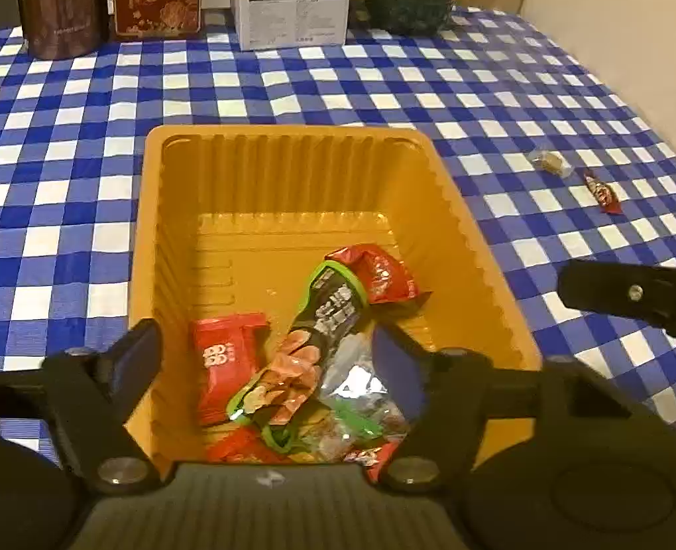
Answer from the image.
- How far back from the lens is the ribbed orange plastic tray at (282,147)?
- 0.345 metres
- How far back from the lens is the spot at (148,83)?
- 0.460 metres
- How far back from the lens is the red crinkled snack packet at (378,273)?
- 0.318 metres
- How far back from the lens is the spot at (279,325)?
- 0.315 metres
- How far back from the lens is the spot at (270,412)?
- 0.254 metres
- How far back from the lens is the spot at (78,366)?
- 0.089 metres
